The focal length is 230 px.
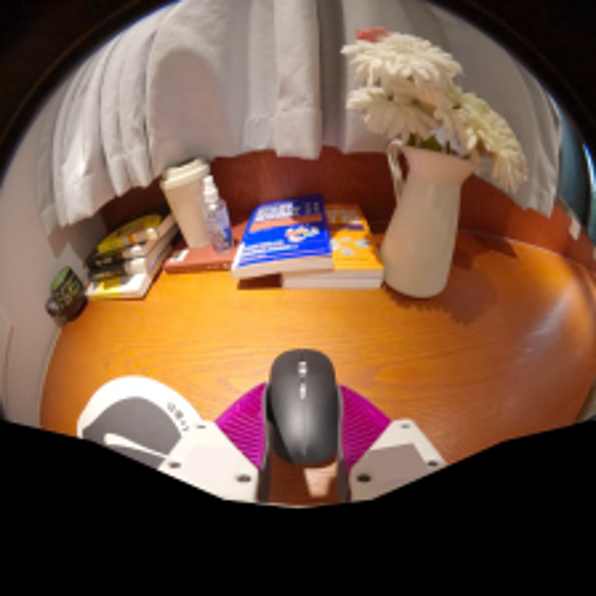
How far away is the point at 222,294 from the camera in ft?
1.18

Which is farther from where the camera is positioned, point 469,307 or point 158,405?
point 469,307

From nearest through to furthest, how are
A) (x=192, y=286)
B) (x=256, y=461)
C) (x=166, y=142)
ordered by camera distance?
1. (x=256, y=461)
2. (x=166, y=142)
3. (x=192, y=286)

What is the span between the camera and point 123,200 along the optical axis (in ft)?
1.42

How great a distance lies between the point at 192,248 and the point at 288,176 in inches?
9.34

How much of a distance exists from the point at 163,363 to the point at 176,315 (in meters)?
0.09

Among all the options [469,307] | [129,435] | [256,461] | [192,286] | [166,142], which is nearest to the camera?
[256,461]

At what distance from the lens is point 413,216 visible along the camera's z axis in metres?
0.27

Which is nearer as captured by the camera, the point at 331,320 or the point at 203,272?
the point at 331,320

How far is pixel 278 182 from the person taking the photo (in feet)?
1.42

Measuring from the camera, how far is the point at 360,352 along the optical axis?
275 millimetres

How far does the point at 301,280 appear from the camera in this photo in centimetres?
34.2

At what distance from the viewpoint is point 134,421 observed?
20.8 centimetres

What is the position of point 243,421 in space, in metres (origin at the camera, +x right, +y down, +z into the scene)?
(-0.028, 0.063, 0.104)

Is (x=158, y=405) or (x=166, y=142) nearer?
(x=158, y=405)

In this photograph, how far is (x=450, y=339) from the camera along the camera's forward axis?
0.27m

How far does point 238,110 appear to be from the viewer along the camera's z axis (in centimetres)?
28.9

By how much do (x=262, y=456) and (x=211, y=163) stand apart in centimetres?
48.9

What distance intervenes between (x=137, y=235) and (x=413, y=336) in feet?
1.63

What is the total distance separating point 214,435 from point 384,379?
8.43 inches

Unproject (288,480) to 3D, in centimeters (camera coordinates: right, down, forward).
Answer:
(-1.0, 18.2, 17.7)

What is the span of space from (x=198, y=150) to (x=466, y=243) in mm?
598

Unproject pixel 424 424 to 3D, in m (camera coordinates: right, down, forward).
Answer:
(0.140, 0.142, 0.202)
